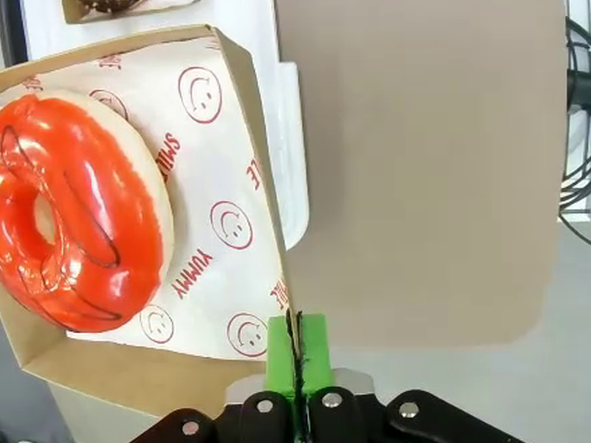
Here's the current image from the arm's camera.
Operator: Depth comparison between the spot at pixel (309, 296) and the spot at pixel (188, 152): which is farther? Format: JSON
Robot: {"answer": "spot at pixel (309, 296)"}
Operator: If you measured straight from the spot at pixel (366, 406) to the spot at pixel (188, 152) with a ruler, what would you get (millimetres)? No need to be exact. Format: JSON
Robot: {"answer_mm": 96}
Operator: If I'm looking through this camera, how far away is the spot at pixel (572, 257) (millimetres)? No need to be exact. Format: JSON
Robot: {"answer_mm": 1104}
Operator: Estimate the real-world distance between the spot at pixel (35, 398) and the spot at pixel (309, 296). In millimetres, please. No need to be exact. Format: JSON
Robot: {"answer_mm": 2199}
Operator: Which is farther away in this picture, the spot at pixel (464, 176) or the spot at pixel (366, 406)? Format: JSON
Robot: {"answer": "spot at pixel (464, 176)"}
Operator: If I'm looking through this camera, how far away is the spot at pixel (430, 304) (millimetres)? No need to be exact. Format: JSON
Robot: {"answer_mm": 492}
